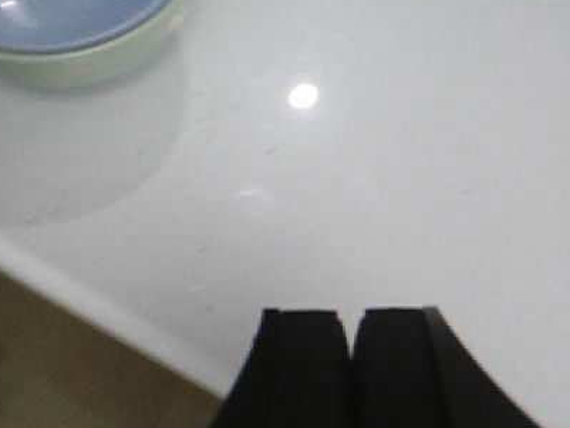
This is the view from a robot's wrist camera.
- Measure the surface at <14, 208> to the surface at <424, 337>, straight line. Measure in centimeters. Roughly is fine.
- 29 centimeters
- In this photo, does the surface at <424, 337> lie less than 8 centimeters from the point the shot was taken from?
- no
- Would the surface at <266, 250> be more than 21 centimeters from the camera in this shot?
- yes
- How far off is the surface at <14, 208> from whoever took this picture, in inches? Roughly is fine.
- 14 inches
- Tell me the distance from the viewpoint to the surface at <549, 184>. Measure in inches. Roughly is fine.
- 14 inches
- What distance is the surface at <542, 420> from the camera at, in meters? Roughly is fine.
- 0.32 meters
